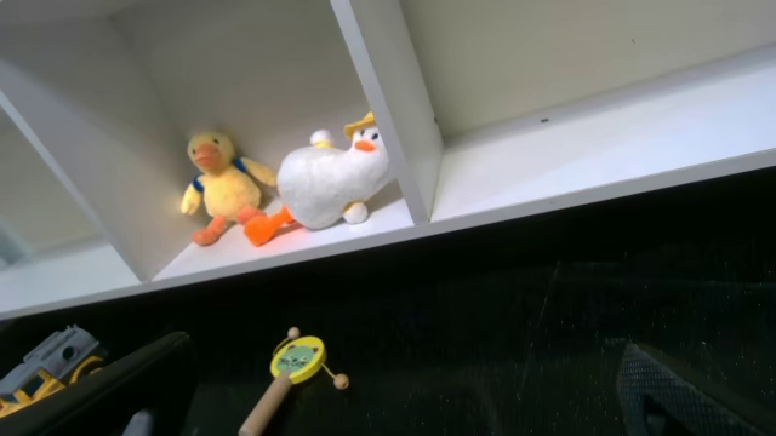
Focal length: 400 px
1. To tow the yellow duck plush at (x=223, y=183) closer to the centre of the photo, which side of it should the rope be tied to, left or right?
Right.
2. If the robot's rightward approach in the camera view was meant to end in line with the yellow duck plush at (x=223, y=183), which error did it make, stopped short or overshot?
Overshot.
